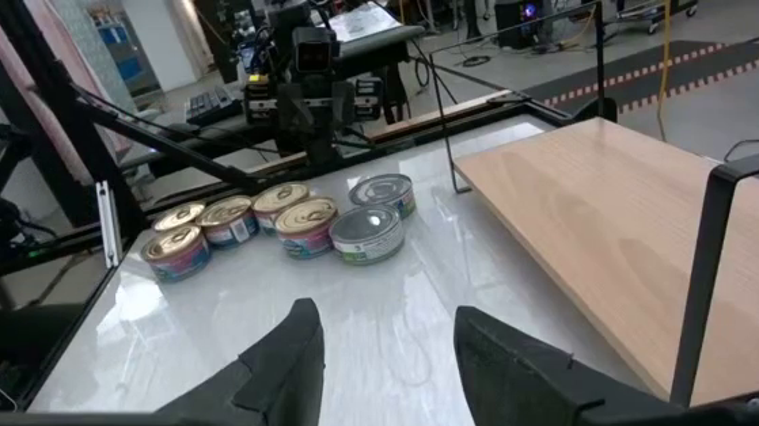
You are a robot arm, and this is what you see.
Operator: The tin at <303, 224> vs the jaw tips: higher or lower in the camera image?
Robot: higher
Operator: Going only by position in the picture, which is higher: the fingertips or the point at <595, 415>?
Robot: the fingertips
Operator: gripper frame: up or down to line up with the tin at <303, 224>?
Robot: down
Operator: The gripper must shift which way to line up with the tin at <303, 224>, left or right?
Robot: left
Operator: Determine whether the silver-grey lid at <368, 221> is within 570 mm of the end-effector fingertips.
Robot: yes
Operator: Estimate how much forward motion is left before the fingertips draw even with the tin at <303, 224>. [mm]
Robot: 417 mm
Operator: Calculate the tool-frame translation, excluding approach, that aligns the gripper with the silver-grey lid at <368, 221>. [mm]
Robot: 6 mm right, then 98 mm down
